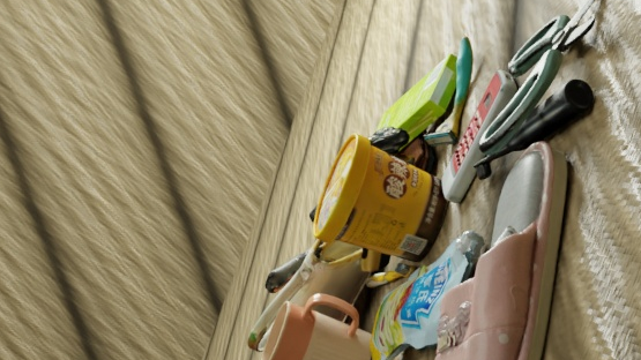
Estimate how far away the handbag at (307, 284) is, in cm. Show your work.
Edges: (247, 337), (367, 276)
Physical size ≈ 16.3 cm
Apparent size = √((367 - 247)² + (337 - 276)²) = 135 px
Focal length ≈ 1060 px
Distance from the camera = focal length × physical size / apparent size = 1060 × 16.3 / 135 = 128.0 cm
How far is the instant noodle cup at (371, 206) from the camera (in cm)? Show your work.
Edges: (325, 184), (440, 229)
Physical size ≈ 13.1 cm
Apparent size = √((440 - 325)² + (229 - 184)²) = 123 px
Distance from the camera = focal length × physical size / apparent size = 1060 × 13.1 / 123 = 112.9 cm
